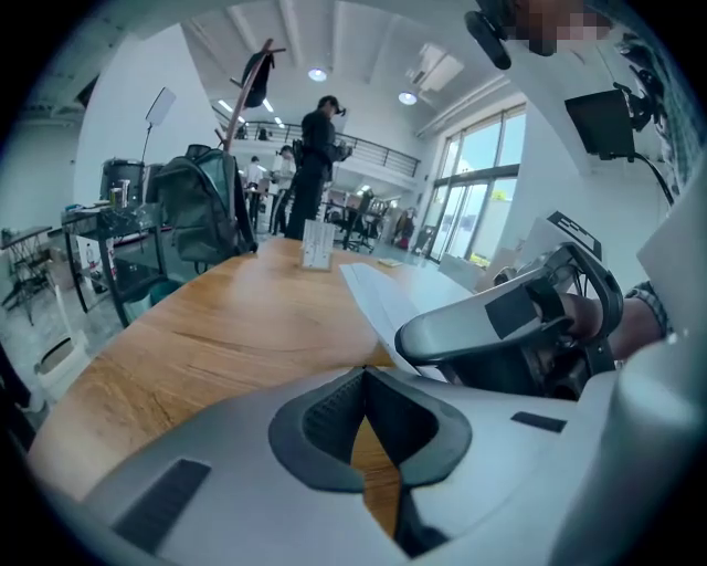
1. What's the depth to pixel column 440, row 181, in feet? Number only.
14.8
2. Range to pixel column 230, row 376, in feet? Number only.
0.5
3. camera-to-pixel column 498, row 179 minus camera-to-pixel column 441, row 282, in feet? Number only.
6.1
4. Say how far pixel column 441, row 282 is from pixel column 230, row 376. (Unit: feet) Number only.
2.8
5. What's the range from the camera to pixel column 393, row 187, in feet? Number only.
18.4
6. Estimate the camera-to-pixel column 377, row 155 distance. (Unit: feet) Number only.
16.4
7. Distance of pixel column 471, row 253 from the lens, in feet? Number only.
11.0
